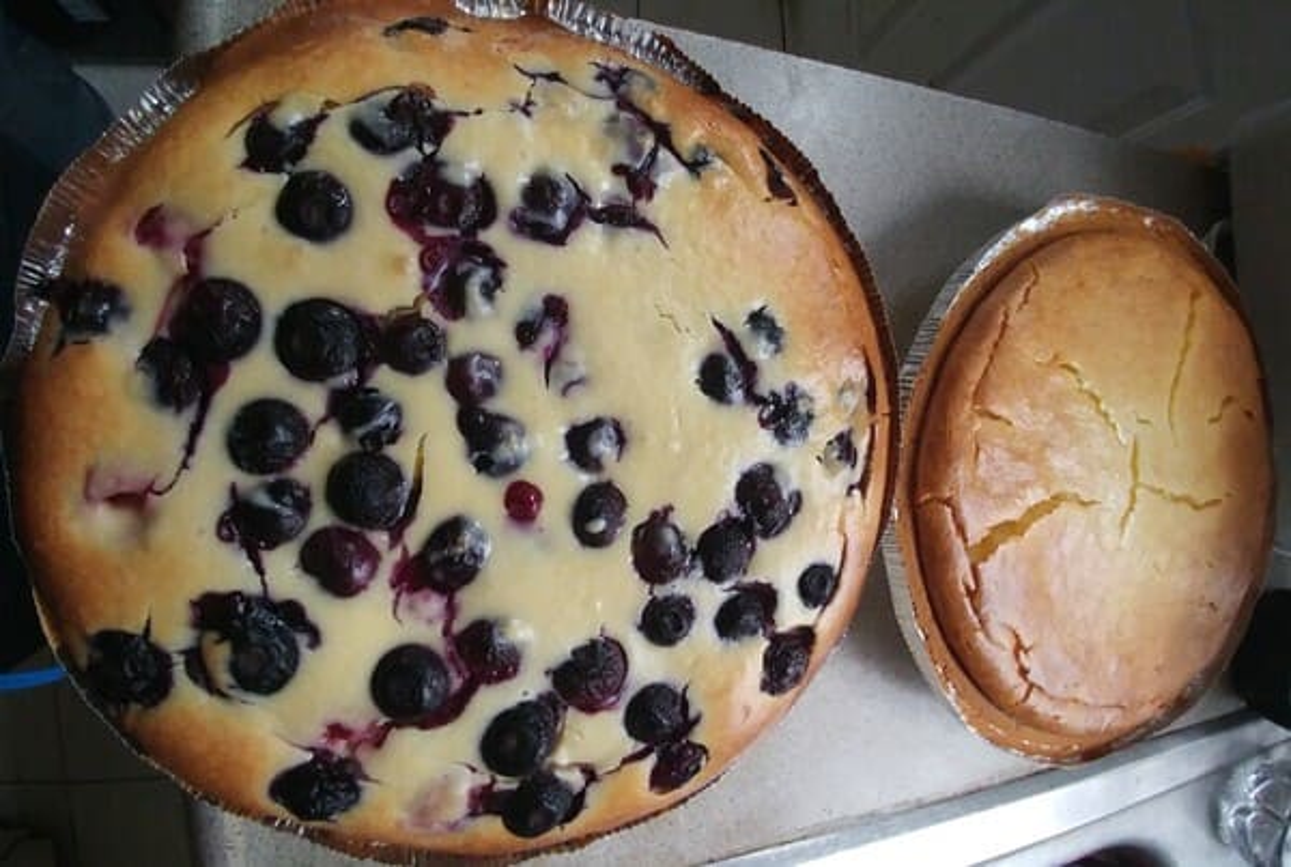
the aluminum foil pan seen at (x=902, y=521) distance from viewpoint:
56 cm
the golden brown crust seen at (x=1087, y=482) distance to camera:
57 cm
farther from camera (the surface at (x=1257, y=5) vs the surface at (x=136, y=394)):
The surface at (x=1257, y=5)
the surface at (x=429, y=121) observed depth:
47 cm
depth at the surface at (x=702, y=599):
49 cm
